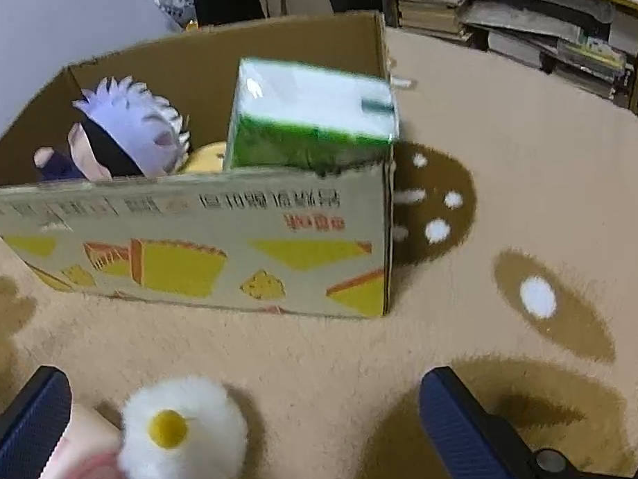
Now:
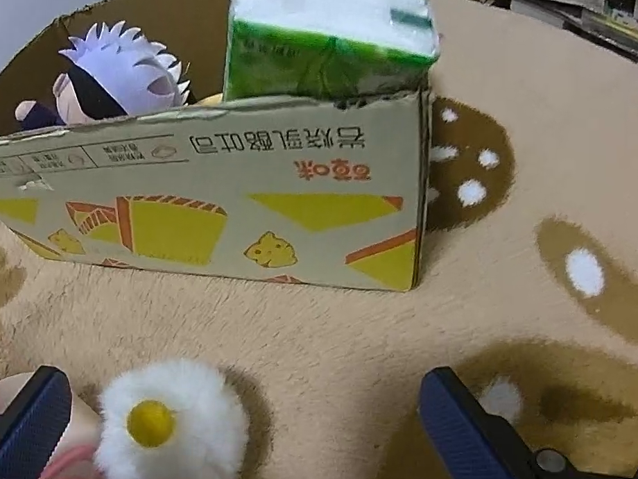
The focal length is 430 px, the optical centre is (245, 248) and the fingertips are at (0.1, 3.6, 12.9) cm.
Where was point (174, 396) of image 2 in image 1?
[186, 407]
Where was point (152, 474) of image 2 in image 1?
[171, 472]
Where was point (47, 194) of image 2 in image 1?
[67, 235]
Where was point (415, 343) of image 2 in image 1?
[386, 361]
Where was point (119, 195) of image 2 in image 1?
[134, 238]
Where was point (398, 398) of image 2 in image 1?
[373, 407]
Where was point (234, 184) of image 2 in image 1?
[234, 232]
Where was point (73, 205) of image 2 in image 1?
[90, 245]
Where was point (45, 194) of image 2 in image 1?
[65, 234]
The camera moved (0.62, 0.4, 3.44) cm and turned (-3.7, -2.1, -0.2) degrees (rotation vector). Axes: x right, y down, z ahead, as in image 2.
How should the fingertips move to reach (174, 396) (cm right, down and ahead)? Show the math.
Same point in image 1: (186, 407)
Lens distortion: small
With the camera's turn undone = (186, 407) rotated by (3.7, 2.1, 0.2) degrees = (203, 375)
Parallax in x = 203 - 174 = 29 px
Pixels from centre = 203 - 245 = -42 px
Depth = (focal length · move right - pixels from centre · move ahead) / parallax = (430 · 0.62 - (-42) · 3.44) / 29 = (266.6 - (-144.48)) / 29 = 411.08 / 29 = 14.2 cm
Right of the camera ≈ -2.5 cm
Down from the camera ≈ 5.1 cm
From the fingertips = (right, down, depth) - fingertips = (-2.5, 5.1, 14.2) - (0.1, 3.6, 12.9) = (-2.6, 1.5, 1.3) cm
Between the fingers? maybe
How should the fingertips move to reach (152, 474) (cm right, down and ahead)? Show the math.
Same point in image 1: (171, 472)
Lens distortion: large, but it has little effect on this depth
With the camera's turn undone = (171, 472) rotated by (3.7, 2.1, 0.2) degrees = (188, 436)
Parallax in y = 436 - 474 = -38 px
Pixels from centre = 436 - 248 = 188 px
Depth = (focal length · move down - pixels from centre · move ahead) / parallax = (430 · 0.4 - 188 · 3.44) / (-38) = (172 - 646.72) / (-38) = -474.72 / (-38) = 12.5 cm
Right of the camera ≈ -3.1 cm
Down from the camera ≈ 7.4 cm
From the fingertips = (right, down, depth) - fingertips = (-3.1, 7.4, 12.5) - (0.1, 3.6, 12.9) = (-3.2, 3.8, -0.4) cm
Between the fingers? no
